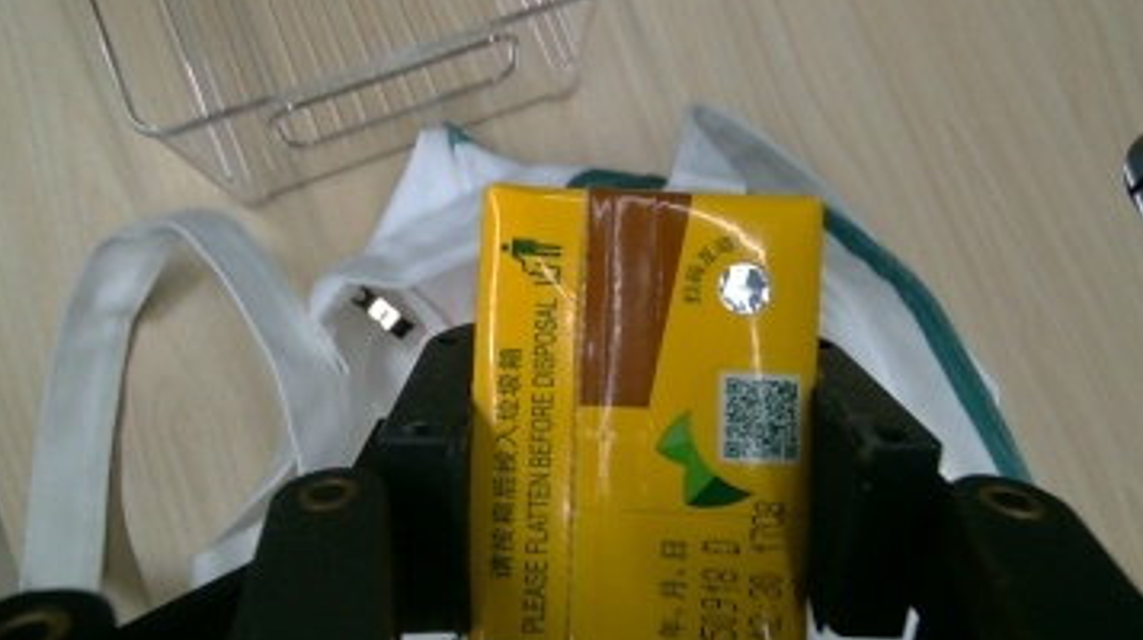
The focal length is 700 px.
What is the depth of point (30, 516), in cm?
24.6
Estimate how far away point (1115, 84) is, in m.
0.33
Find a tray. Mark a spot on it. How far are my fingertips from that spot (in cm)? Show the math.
Where the fingertips would meet: pixel (611, 363), depth ≈ 11.2 cm
Tray: pixel (296, 46), depth ≈ 29.1 cm
Forward = object depth − fingertip depth = 29.1 − 11.2 = 17.9 cm
Right of the fingertips ≈ -11.8 cm
Down from the fingertips ≈ -12.3 cm
Distance = √(forward² + right² + down²) = √(17.9² + (-11.8)² + (-12.3)²) = 24.7 cm
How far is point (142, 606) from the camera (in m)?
0.26
